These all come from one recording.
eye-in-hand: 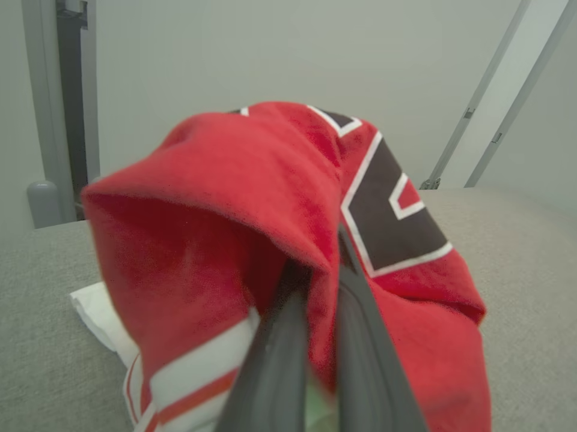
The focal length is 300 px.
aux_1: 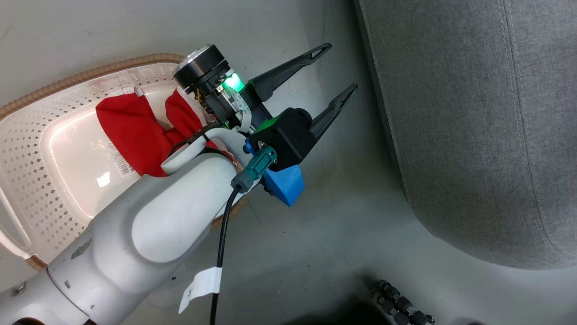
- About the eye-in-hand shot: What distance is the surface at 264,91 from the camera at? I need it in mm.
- ~567 millimetres
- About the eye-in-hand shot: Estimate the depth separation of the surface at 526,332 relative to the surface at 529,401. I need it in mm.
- ~50 millimetres
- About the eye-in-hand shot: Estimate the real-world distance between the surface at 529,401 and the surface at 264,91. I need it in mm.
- ~573 millimetres
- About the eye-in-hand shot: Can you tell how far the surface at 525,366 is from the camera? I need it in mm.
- ~192 millimetres
